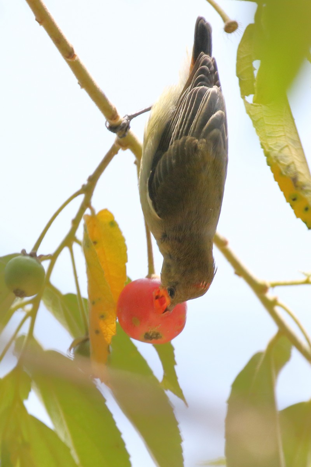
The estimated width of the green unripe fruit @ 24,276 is 1.1cm.
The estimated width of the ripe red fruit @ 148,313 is 1.9cm.
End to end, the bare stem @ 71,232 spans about 6.2cm.
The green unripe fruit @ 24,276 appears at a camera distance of 18.7cm.
